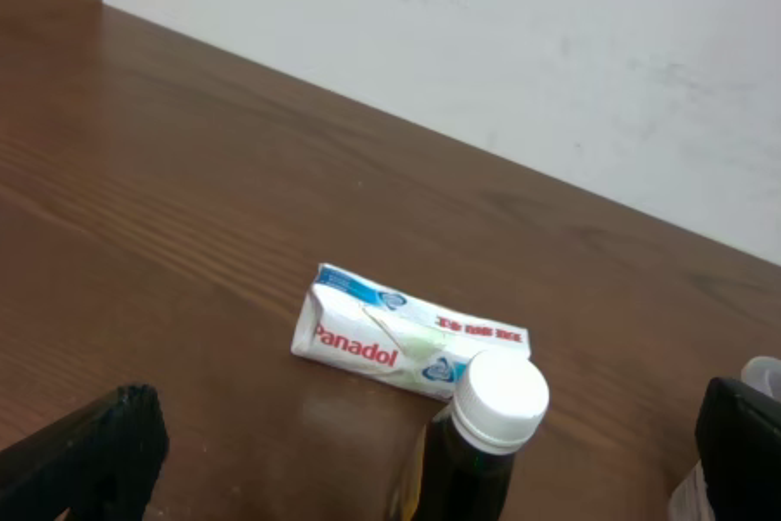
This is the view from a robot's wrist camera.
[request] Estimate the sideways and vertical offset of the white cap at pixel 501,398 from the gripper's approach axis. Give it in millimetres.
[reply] 28 mm right, then 63 mm down
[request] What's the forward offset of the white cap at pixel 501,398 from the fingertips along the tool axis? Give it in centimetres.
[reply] 6.7 cm
